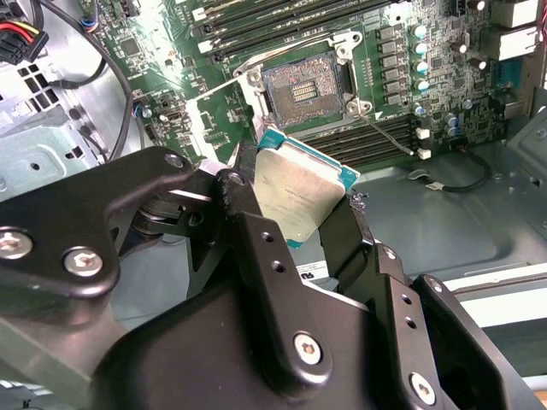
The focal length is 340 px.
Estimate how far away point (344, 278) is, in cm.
12.2
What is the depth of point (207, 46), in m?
0.244
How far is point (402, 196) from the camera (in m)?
0.287
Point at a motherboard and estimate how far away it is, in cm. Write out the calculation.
Position in the image: (333, 73)
Edges: (131, 84), (519, 84)
Apparent span = 519 - 131 = 388 px
True span: about 30.8 cm
Depth = focal length * true span / apparent span = 340 * 30.8 / 388 = 27.0 cm
